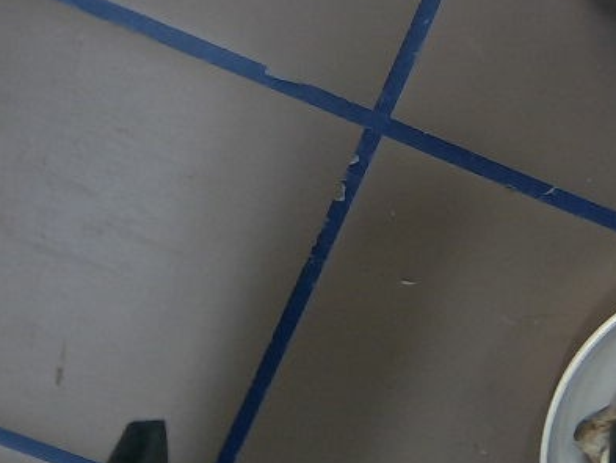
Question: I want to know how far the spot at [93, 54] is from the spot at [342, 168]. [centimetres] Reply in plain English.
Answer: approx 14.1cm

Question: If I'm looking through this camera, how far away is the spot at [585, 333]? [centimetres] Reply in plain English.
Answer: 40.7cm.

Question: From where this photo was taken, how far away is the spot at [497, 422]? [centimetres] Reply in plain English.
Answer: That's 41.8cm.

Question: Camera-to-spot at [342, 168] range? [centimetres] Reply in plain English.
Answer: Somewhere near 38.3cm.

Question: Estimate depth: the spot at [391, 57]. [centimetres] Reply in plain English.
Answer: It's about 37.0cm away.

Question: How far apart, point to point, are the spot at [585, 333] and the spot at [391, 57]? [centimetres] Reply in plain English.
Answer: 18.8cm

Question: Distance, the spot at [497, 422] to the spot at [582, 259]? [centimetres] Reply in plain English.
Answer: Approximately 10.4cm.

